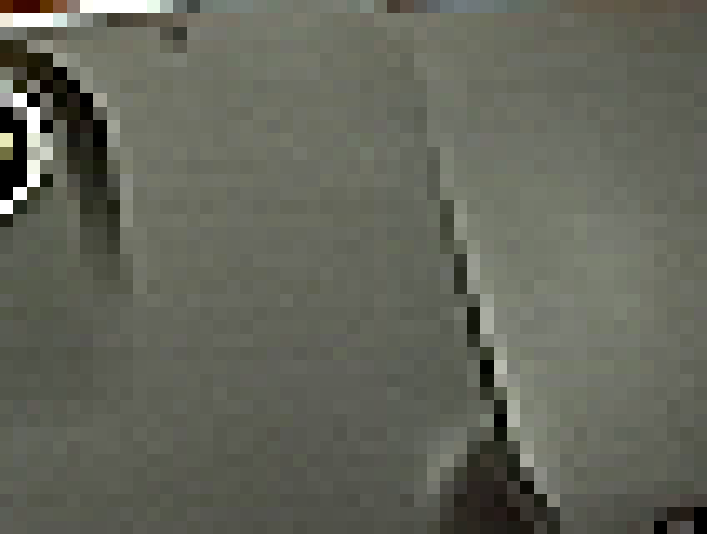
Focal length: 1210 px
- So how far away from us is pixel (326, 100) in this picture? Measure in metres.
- About 0.477 m
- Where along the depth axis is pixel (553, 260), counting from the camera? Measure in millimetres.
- About 503 mm
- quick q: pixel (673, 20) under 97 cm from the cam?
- Yes
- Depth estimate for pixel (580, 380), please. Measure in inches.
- About 19.1 in
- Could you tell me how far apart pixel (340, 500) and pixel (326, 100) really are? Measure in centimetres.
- About 15.6 cm
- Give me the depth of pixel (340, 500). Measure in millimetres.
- About 431 mm
